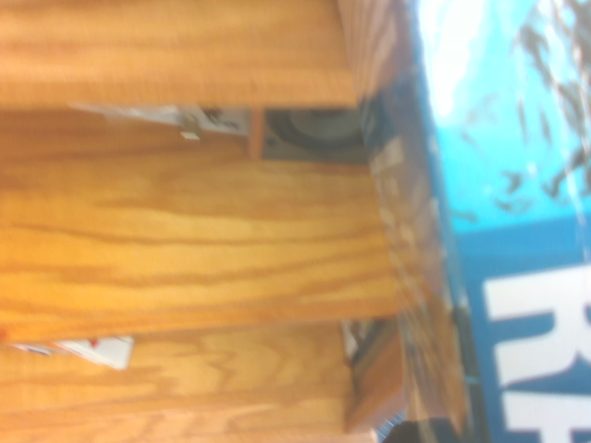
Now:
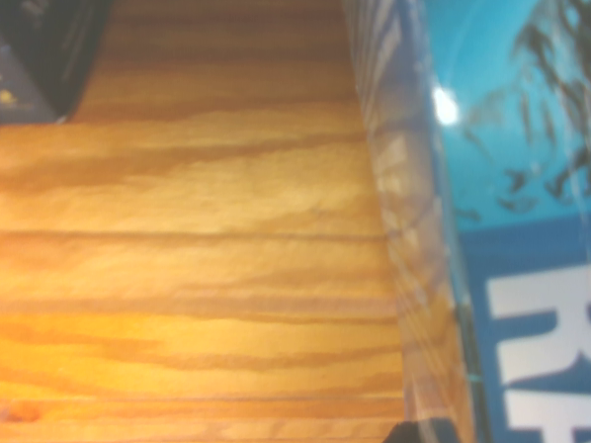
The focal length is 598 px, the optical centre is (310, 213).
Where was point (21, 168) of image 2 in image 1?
[29, 2]
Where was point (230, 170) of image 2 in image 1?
[185, 6]
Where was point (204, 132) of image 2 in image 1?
out of view
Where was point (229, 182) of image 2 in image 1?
[185, 13]
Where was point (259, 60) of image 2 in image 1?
out of view
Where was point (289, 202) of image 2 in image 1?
[229, 26]
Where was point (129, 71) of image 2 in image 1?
out of view
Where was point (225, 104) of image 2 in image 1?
out of view
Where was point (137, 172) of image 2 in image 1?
[116, 6]
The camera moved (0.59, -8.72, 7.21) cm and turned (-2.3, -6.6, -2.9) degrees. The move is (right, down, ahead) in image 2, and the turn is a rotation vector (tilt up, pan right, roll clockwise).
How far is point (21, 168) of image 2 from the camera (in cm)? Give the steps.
In image 1: (29, 2)
Lens distortion: small
Corrected for the turn = (29, 2) rotated by (2.3, 6.6, 2.9) degrees = (117, -27)
Disparity in y = -27 - 168 = -195 px
Pixels from centre = -27 - 213 = -240 px
Depth = (focal length × move down - pixels from centre × move ahead) / disparity = (598 × (-8.72) - (-240) × 7.21) / (-195) = (-5214.56 - (-1730.4)) / (-195) = -3484.16 / (-195) = 17.9 cm
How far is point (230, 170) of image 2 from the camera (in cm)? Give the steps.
In image 1: (185, 6)
Lens distortion: small
Corrected for the turn = (185, 6) rotated by (2.3, 6.6, 2.9) degrees = (265, -22)
Disparity in y = -22 - 170 = -192 px
Pixels from centre = -22 - 213 = -235 px
Depth = (focal length × move down - pixels from centre × move ahead) / disparity = (598 × (-8.72) - (-235) × 7.21) / (-192) = (-5214.56 - (-1694.35)) / (-192) = -3520.21 / (-192) = 18.3 cm
